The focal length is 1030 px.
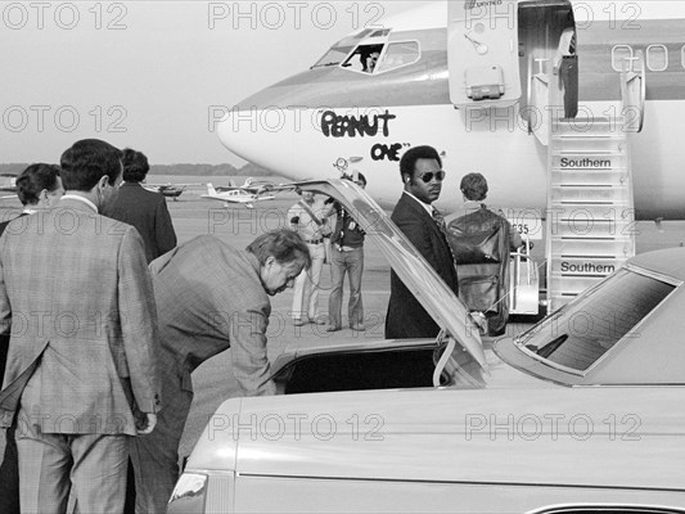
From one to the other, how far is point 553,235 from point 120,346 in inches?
337

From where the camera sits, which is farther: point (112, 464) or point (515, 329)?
point (515, 329)

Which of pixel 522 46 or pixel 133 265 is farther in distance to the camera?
pixel 522 46

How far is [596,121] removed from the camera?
1258 centimetres

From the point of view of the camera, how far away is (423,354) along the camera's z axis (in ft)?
14.5

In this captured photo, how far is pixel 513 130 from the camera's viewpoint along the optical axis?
12799mm

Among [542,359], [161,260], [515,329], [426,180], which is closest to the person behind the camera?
[542,359]

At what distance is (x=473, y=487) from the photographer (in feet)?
8.96

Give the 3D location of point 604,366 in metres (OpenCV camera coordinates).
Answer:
(0.79, 0.33, 3.14)

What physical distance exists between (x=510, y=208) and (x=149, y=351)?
10.4 metres

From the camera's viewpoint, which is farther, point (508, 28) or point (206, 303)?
point (508, 28)

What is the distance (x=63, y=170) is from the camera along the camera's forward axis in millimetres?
3777

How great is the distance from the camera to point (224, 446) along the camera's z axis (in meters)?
2.90

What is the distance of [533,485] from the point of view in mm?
2709

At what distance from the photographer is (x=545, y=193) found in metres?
13.3

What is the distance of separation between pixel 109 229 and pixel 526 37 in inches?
409

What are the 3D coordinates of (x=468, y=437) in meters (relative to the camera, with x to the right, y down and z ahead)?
(0.35, 0.50, 2.83)

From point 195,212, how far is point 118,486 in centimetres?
5128

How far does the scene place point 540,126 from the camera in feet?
41.3

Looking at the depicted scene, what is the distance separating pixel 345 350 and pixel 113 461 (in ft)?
3.77

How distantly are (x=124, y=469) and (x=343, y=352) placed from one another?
43.4 inches

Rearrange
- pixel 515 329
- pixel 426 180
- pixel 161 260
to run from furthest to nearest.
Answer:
1. pixel 515 329
2. pixel 426 180
3. pixel 161 260

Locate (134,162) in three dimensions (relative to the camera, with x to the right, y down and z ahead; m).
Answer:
(-1.47, -0.67, 7.29)
